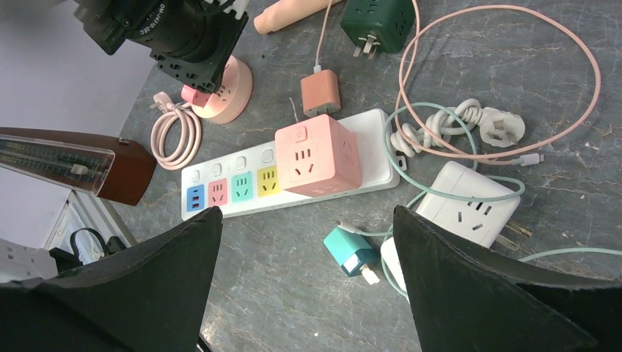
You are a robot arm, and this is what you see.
[request] Estimate the left/right move needed to align the gripper with the teal charger.
[reply] Right: 1.6 inches.
[request] Would the gripper have to move left or right to meet the white power strip seen at (232,182)?
[reply] Left.
[request] How far from the camera would you say the pink plastic plug seen at (318,168) is?
[reply] Approx. 10.7 inches.
[request] does the gripper's pointing line pass within 1 inch of the pink plastic plug seen at (318,168)
Answer yes or no.
[reply] No.
